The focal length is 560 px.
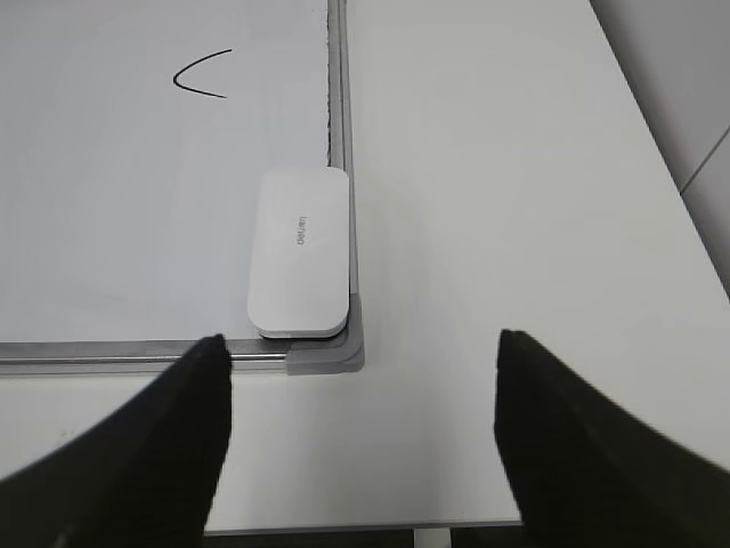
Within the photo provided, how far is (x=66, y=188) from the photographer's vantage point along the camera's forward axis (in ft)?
1.329

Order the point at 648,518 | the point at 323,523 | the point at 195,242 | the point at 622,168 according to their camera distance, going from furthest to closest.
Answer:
the point at 622,168 > the point at 195,242 > the point at 323,523 > the point at 648,518

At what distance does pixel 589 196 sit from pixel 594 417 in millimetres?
372

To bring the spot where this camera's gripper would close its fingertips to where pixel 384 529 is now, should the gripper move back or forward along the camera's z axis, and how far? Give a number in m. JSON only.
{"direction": "forward", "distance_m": 0.167}

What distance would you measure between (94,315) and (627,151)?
41.1cm

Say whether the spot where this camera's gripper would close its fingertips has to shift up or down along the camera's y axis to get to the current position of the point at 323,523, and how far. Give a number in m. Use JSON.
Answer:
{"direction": "down", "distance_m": 0.113}

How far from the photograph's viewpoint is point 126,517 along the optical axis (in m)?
0.068

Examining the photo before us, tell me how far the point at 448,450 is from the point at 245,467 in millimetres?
111

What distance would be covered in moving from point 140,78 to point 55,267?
0.631 feet

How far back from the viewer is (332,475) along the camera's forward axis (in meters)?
0.302

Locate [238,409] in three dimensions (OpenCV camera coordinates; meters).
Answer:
(-0.073, 0.089, 0.321)

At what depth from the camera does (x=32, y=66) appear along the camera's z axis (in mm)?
480

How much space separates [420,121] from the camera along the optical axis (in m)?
0.466

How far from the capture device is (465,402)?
0.328 meters

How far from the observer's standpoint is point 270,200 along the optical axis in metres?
0.374

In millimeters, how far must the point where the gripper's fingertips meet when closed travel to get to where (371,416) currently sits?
211

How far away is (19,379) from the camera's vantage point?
12.80 inches

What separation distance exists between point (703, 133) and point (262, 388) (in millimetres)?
391

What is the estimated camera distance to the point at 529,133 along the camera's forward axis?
18.25 inches

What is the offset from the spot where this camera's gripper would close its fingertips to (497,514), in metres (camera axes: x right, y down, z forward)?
(0.069, 0.110, 0.171)

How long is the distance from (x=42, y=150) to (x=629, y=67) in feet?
1.737

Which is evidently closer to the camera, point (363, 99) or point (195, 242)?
point (195, 242)

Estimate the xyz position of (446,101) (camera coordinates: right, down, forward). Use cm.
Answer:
(6.8, -13.1, 48.2)

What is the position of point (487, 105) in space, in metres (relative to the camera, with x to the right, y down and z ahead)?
(0.103, -0.126, 0.481)

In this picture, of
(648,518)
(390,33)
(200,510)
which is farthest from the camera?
(390,33)

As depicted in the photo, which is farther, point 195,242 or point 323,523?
point 195,242
